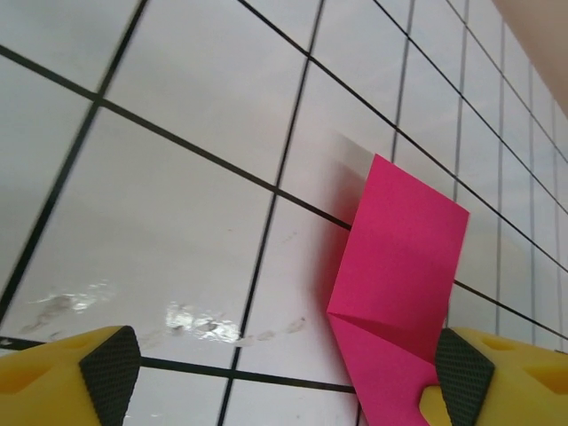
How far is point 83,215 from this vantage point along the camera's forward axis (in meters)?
0.142

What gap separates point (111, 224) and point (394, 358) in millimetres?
162

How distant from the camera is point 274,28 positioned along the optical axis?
0.720 feet

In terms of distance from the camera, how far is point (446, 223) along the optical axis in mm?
238

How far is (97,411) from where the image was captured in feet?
0.246

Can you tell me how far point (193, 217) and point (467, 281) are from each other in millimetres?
277

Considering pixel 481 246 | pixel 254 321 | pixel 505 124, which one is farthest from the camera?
pixel 505 124

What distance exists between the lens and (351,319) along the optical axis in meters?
0.197

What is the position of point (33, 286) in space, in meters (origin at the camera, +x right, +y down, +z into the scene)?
(-0.092, 0.026, 0.129)

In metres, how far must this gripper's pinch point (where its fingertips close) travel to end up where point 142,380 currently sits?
0.088

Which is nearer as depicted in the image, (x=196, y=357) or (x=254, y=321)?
(x=196, y=357)

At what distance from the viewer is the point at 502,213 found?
0.401 metres

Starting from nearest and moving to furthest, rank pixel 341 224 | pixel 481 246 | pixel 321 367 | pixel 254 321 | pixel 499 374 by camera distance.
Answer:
pixel 499 374
pixel 254 321
pixel 321 367
pixel 341 224
pixel 481 246

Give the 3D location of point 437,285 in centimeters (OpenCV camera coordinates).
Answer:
(10.2, 4.6, 23.1)

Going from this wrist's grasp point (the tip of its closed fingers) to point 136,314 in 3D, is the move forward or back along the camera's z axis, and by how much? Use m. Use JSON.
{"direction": "forward", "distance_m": 0.055}

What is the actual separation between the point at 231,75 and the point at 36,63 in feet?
0.299

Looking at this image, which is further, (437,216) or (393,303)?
(437,216)

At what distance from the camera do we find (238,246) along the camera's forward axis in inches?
7.24

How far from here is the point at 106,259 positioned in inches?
5.69

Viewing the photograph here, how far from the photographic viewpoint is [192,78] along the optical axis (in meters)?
0.179

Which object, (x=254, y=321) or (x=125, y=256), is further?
(x=254, y=321)

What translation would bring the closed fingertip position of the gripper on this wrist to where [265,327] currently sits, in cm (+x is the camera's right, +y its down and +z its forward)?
(-1.0, 2.6, 9.4)

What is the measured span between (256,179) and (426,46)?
0.256m

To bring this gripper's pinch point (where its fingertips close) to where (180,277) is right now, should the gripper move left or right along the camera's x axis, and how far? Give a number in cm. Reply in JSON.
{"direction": "left", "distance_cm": 4.9}

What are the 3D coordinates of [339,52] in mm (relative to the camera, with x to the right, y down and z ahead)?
(42, -119, 256)

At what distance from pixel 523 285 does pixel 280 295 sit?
36.3 centimetres

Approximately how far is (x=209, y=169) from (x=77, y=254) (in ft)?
0.234
